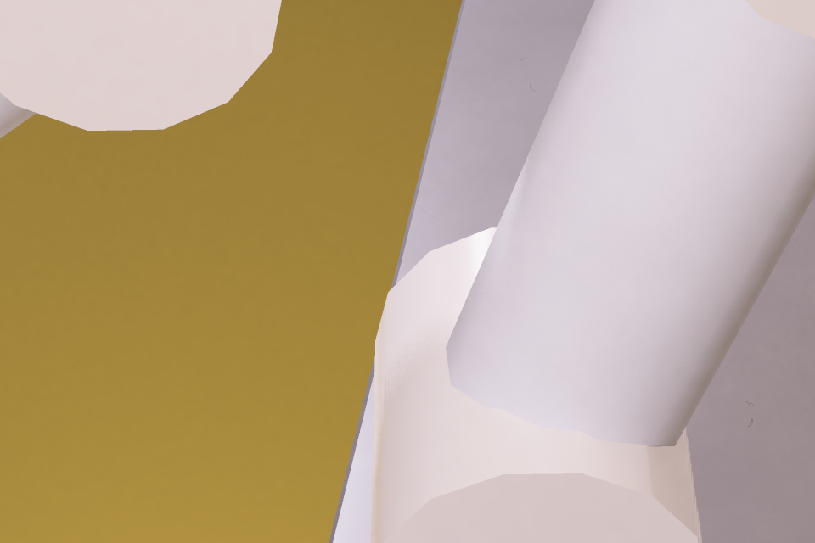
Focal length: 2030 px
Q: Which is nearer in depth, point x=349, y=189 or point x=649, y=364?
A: Pretty sure it's point x=649, y=364.
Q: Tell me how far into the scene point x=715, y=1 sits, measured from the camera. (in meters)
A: I'd say 0.44 metres.
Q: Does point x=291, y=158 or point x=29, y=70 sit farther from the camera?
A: Looks like point x=291, y=158.
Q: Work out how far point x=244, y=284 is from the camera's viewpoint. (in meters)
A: It's 2.14 metres away.
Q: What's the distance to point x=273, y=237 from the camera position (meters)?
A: 2.20 metres, roughly.
